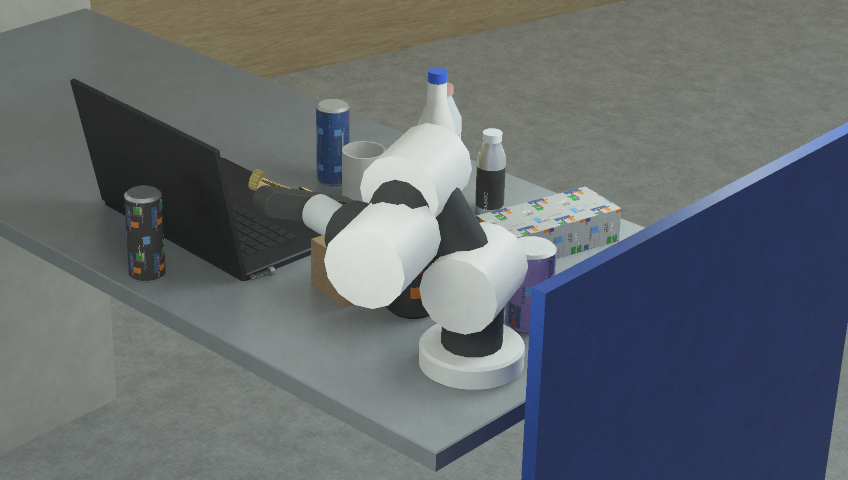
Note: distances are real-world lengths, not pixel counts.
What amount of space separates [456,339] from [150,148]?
575 mm

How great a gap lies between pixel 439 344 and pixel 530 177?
111.34 inches

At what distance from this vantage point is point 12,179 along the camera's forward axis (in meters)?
2.883

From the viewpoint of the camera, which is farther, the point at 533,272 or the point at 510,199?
the point at 510,199

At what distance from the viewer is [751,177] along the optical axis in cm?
225.1

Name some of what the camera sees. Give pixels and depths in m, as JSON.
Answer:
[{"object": "bottle", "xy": [490, 173], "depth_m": 2.757}]

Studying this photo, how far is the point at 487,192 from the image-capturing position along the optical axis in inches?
109.13

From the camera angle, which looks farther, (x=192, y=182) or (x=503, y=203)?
(x=503, y=203)

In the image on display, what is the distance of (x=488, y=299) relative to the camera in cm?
226.9

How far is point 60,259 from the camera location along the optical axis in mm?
2664

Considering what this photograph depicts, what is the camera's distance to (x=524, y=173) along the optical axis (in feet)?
17.025

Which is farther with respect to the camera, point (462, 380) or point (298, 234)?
point (298, 234)

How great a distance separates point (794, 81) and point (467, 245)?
3817 millimetres

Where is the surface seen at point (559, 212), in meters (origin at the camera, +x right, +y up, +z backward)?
(0.204, 0.041, -2.687)

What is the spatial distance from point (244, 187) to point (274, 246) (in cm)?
21.4

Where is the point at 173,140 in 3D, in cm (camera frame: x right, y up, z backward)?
(-35.5, 14.1, -253.2)

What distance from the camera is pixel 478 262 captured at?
2268 mm

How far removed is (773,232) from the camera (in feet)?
7.609
